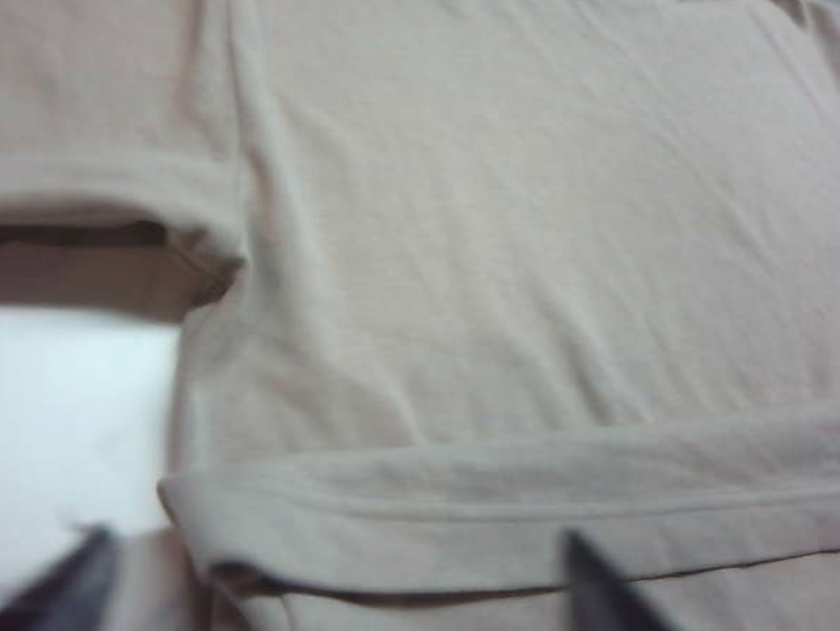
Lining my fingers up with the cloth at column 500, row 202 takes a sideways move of 0.049 meters right.
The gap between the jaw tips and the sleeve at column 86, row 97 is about 0.179 meters.
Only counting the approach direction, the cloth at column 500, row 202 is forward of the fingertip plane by 0.180 meters.
